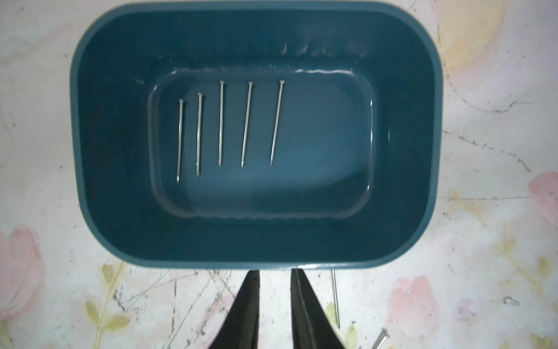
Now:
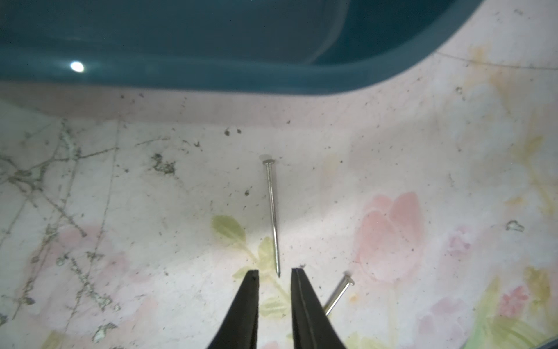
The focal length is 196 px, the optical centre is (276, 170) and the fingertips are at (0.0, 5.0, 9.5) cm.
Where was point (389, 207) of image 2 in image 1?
[408, 285]
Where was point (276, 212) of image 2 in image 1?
[336, 287]
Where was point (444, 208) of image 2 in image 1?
[449, 286]
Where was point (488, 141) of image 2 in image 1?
[473, 243]
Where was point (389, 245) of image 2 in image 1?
[412, 311]
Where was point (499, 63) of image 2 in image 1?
[470, 198]
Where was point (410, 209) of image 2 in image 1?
[424, 287]
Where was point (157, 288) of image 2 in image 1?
[267, 331]
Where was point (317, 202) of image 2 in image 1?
[360, 281]
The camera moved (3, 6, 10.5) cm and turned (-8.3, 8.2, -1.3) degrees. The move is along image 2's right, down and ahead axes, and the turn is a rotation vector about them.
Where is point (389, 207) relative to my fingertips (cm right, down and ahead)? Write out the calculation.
Match in image 1: (408, 285)
Lens distortion: small, but non-square pixels can throw off triangulation
Estimated depth: about 13.0 cm
Right of the camera: about 7.5 cm
Down from the camera: about 2.3 cm
Offset = (right, down, depth) - fingertips = (7.5, 2.3, 13.0) - (0.0, 5.0, 9.5) = (7.5, -2.7, 3.5) cm
Would closing now pinch that exact spot? no
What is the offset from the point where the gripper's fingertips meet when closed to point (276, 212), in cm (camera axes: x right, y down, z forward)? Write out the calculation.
Match in image 1: (336, 287)
Lens distortion: small, but non-square pixels can throw off triangulation
Estimated depth: about 12.1 cm
Right of the camera: about 0.0 cm
Down from the camera: about 2.4 cm
Offset = (right, down, depth) - fingertips = (0.0, 2.4, 12.1) - (0.0, 5.0, 9.5) = (0.0, -2.6, 2.6) cm
Would closing now pinch that exact spot? no
